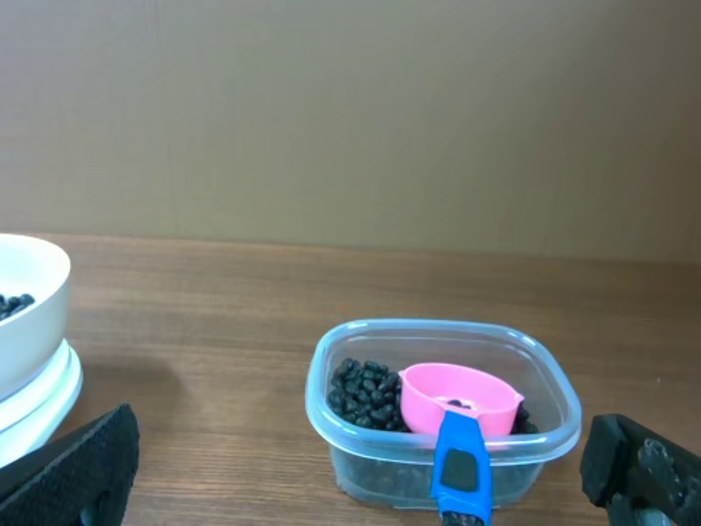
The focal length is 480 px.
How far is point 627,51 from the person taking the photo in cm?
52.5

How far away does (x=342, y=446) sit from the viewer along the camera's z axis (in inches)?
9.72

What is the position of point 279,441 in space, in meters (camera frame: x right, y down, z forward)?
(-0.049, 0.125, 0.331)

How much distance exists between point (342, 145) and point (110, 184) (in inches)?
11.76

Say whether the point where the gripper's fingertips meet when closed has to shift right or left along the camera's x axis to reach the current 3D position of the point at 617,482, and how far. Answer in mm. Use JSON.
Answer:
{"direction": "right", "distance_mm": 46}

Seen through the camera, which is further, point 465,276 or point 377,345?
point 465,276

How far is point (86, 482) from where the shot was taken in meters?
0.080

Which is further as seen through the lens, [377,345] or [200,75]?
[200,75]

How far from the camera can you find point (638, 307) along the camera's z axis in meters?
0.523

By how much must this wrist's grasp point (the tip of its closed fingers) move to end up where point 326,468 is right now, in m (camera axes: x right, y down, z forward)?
(-0.019, 0.101, 0.218)

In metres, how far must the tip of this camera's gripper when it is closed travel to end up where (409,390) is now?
0.203

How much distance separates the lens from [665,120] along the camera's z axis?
557mm

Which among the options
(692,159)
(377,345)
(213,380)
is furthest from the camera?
(692,159)

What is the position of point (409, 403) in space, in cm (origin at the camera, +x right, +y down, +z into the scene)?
(3.7, 8.7, 29.0)

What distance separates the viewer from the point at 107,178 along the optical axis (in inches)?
23.80

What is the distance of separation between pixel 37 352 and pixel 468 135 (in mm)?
483

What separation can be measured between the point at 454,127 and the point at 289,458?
0.420 metres

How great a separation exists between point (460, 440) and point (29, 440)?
0.263m

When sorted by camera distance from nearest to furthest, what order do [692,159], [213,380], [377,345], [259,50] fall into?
[377,345] → [213,380] → [259,50] → [692,159]

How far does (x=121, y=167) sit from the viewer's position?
59.8 cm

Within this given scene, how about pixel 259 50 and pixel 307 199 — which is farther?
pixel 307 199

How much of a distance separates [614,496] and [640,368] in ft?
1.323

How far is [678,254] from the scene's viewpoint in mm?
634

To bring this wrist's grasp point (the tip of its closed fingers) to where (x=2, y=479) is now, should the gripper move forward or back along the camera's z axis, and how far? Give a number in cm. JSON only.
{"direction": "back", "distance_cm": 2.7}

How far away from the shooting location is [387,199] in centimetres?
61.0

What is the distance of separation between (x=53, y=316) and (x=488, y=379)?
0.944ft

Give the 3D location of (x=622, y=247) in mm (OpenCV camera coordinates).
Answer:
(374, -21, 631)
